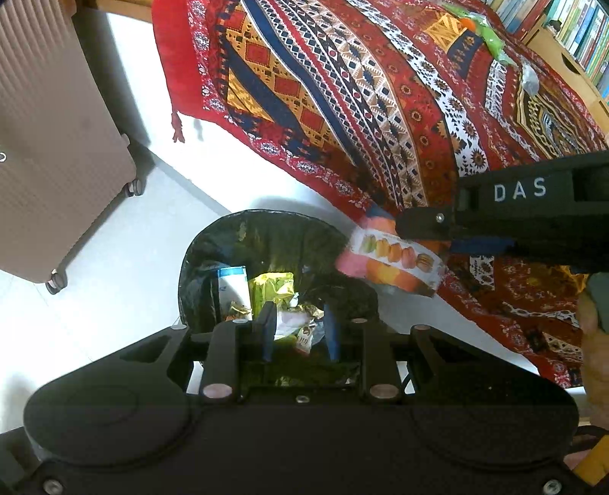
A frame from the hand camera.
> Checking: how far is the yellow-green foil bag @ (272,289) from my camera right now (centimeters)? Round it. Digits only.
53
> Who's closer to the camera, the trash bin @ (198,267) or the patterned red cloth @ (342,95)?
patterned red cloth
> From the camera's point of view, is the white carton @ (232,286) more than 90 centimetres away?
no
